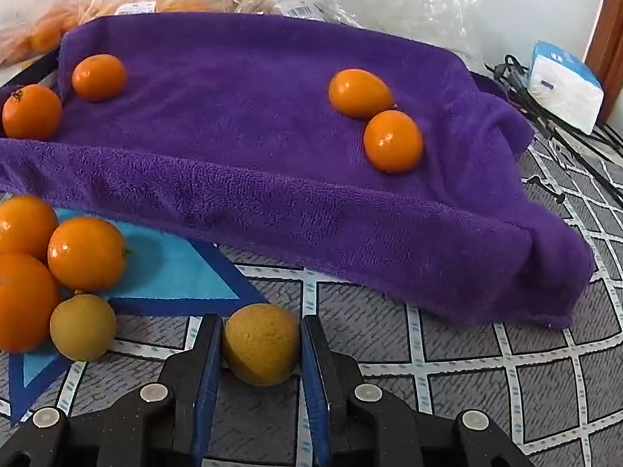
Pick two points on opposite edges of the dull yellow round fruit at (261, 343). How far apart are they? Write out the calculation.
Physical span ≈ 2.7 cm
Edge pixels: (261, 303), (261, 386)
Apparent span = 386 - 303 = 83 px
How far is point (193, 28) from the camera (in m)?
0.269
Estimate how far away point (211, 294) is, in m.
0.139
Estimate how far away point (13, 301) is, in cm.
10.3
